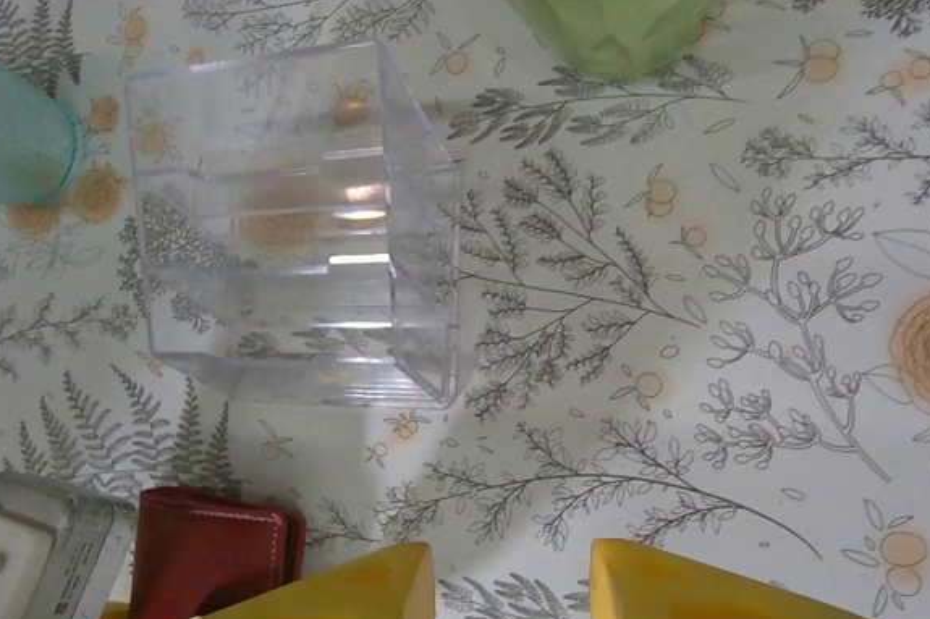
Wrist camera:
1. fingertips to the red wallet, forward component along the approach axis only?
[A] 237 millimetres [B] 56 millimetres [C] 115 millimetres [D] 487 millimetres
C
2. In this picture, the red wallet is left of the gripper or right?
[A] right [B] left
B
